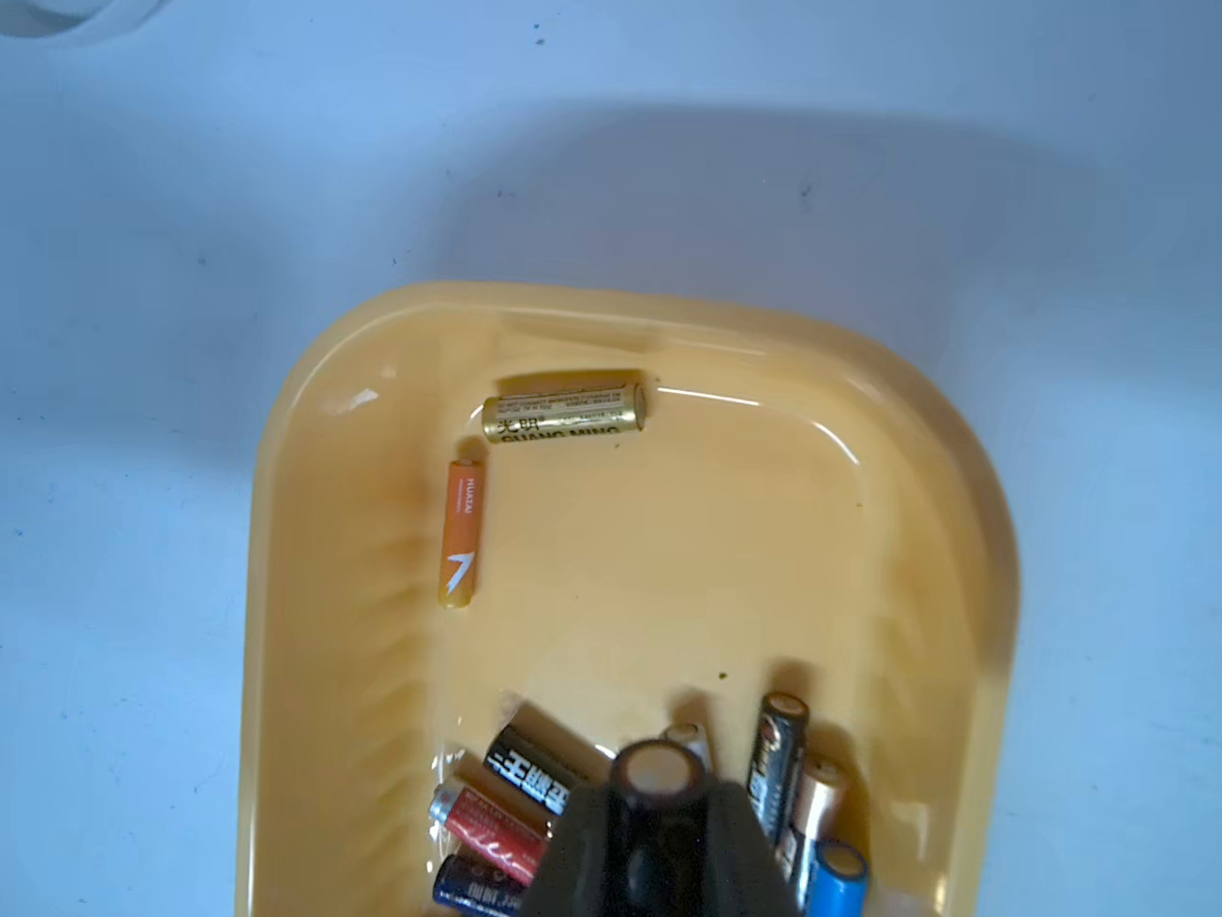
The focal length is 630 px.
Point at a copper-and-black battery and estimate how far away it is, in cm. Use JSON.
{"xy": [774, 766], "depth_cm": 17.6}
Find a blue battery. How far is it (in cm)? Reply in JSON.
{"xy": [843, 875], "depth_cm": 16.9}
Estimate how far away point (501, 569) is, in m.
0.20
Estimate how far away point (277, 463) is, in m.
0.14
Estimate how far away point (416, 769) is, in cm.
20.9
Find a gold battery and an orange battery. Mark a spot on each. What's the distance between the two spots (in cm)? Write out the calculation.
Gold battery: at (574, 411), depth ≈ 18.0 cm
Orange battery: at (462, 473), depth ≈ 19.3 cm
Difference in the image plane ≈ 4.0 cm
Depth difference = 19.3 − 18.0 = 1.3 cm
Total distance = √(difference in the image plane² + depth difference²) = √(4.0² + 1.3²) = 4.2 cm
